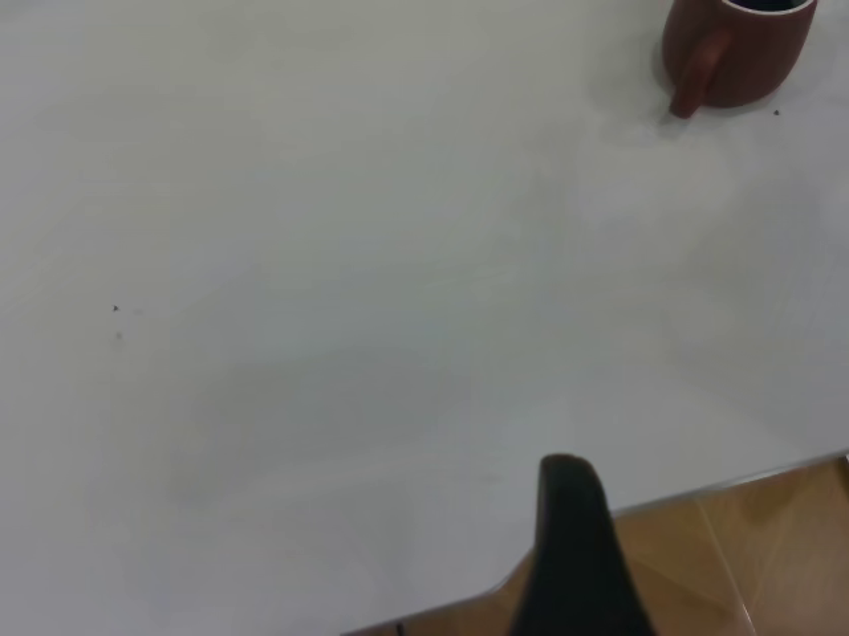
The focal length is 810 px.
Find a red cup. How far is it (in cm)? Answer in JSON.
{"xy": [736, 54], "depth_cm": 53.7}
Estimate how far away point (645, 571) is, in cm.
148.6
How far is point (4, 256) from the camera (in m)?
0.56
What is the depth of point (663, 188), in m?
0.57
